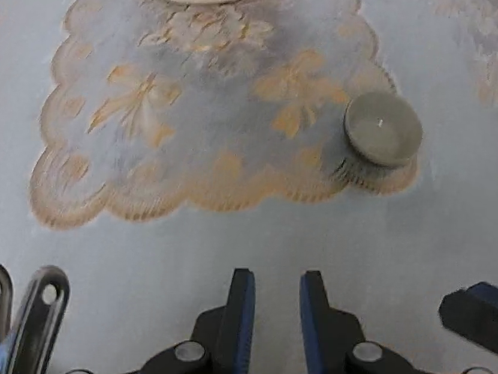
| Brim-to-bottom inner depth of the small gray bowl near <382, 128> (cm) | 2.3 |
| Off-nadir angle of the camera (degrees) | 21 |
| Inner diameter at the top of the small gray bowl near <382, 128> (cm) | 5.3 |
